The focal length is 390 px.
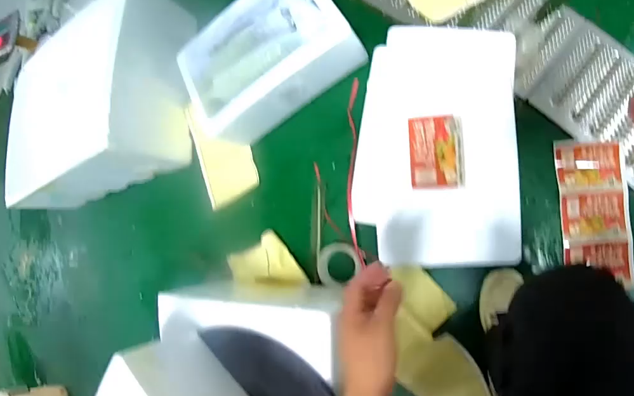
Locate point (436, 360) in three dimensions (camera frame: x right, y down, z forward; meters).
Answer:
(0.216, 0.302, 0.658)

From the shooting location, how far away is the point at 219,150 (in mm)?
924

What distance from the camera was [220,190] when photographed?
931 mm

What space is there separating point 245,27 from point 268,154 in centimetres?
29.5

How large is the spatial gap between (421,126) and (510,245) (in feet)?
0.861

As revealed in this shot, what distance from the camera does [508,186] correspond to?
1.983ft

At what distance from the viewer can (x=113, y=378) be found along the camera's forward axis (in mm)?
439

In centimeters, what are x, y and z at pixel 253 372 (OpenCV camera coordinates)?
(-10.7, 26.0, 55.2)

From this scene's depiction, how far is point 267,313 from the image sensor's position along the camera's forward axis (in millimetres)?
584

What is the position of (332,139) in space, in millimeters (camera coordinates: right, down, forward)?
(31, -125, 833)

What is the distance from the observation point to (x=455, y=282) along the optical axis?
2.347 ft

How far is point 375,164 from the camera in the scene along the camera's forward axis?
2.315 feet

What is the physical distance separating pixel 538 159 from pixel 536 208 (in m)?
0.098

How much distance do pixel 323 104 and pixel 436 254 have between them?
1.338ft

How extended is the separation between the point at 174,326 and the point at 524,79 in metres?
0.793

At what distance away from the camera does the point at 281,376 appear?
0.538 m

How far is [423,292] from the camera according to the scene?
722 mm

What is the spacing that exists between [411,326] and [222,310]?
345mm
